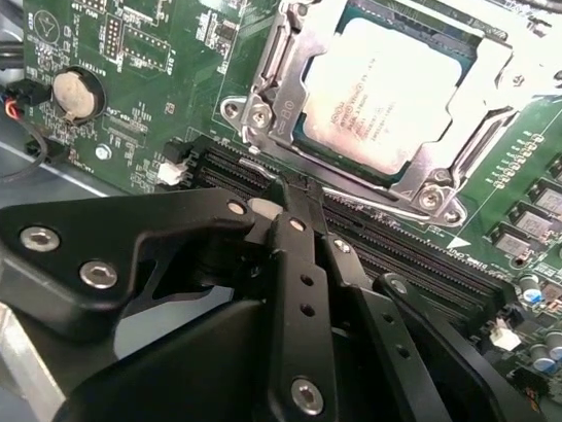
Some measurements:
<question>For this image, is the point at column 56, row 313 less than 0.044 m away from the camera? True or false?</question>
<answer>false</answer>
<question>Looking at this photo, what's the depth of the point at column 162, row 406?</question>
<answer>about 6 cm</answer>
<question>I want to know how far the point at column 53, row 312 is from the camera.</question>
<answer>about 6 cm</answer>
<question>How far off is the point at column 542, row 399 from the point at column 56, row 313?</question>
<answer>about 21 cm</answer>
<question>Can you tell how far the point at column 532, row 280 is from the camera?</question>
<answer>about 16 cm</answer>
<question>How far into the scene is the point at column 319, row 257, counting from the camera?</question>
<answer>about 12 cm</answer>
